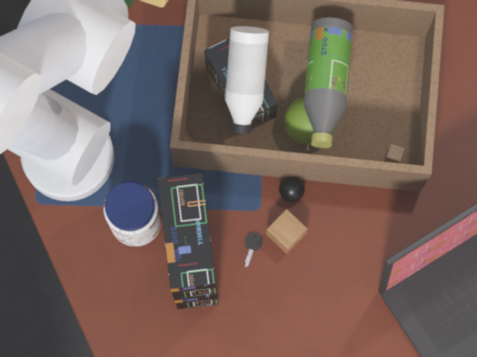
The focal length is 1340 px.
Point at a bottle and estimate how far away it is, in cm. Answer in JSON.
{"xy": [246, 75], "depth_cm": 192.5}
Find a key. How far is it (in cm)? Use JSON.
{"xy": [253, 245], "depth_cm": 202.6}
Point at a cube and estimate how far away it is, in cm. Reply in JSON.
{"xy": [394, 154], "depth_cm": 203.5}
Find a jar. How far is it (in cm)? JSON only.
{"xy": [133, 213], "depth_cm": 191.0}
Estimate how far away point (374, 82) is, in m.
2.082
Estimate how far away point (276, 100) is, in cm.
207.6
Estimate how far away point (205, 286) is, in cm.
180.9
